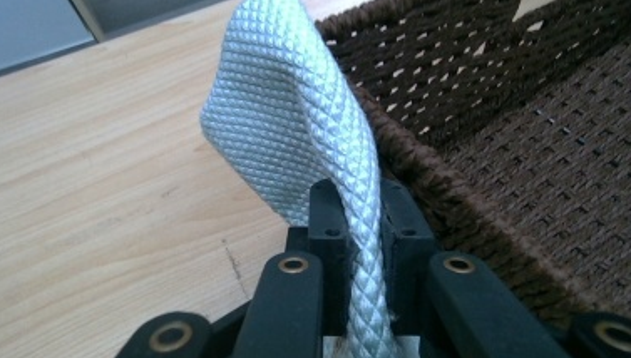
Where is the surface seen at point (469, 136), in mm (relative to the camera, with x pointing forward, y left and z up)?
(252, -107, 30)

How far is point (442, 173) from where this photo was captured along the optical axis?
0.367 ft

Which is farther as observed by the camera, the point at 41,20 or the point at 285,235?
the point at 41,20

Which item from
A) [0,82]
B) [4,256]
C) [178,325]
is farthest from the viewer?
[0,82]

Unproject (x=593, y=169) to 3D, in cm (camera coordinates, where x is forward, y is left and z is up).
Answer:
(23.4, -18.2, 0.6)

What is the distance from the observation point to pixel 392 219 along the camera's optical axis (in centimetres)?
8.3

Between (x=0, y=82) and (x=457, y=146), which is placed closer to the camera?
(x=457, y=146)

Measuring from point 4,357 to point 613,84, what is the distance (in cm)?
43.8

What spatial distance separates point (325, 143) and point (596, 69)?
0.306 meters

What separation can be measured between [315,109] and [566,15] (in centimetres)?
25.5

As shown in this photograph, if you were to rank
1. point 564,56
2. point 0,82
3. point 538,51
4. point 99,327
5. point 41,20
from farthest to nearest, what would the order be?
point 41,20
point 0,82
point 564,56
point 538,51
point 99,327

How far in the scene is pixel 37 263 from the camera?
0.222 meters

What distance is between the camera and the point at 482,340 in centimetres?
5.2

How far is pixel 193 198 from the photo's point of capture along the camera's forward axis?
24.5 centimetres

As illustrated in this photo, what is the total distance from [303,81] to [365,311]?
5.6 cm

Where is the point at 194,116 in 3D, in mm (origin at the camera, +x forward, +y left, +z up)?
(291, 96, 50)

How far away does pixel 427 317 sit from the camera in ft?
0.242

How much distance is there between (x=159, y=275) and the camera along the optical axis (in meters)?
0.215

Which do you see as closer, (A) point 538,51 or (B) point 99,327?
(B) point 99,327

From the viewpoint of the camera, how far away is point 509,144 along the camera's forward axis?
0.814 ft

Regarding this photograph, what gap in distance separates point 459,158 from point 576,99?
4.43 inches

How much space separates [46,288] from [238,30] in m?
0.210

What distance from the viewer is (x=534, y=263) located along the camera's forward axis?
0.109 meters
